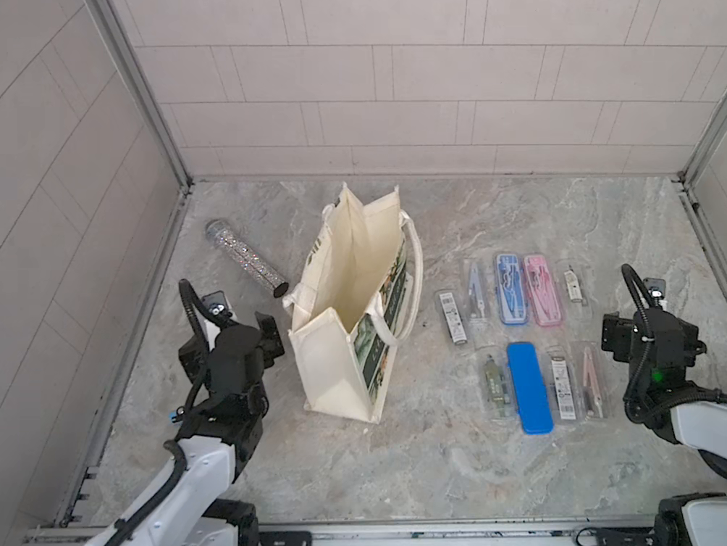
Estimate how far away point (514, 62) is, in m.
1.028
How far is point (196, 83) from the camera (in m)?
1.062
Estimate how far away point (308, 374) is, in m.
0.767
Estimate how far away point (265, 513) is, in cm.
77.8
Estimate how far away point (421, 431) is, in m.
0.854
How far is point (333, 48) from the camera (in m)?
1.002
